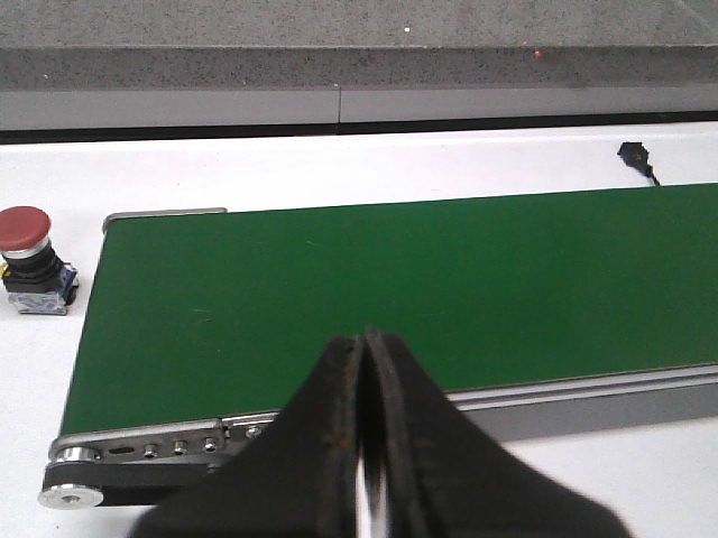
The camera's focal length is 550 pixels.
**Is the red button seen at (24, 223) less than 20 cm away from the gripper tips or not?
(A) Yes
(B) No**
B

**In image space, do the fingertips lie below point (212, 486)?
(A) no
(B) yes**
A

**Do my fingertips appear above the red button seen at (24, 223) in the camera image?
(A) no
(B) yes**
A

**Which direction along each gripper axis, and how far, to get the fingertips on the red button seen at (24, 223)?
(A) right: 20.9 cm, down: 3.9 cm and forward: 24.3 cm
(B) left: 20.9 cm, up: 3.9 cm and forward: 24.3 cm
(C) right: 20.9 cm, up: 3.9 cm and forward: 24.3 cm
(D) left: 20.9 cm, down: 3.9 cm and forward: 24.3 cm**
D

